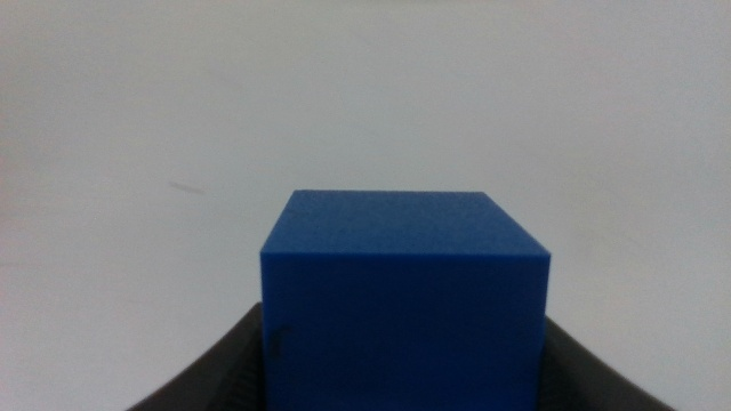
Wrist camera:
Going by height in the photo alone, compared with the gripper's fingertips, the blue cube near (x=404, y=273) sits higher.
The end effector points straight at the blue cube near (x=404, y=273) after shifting 0.1 cm to the right and 2.9 cm up.
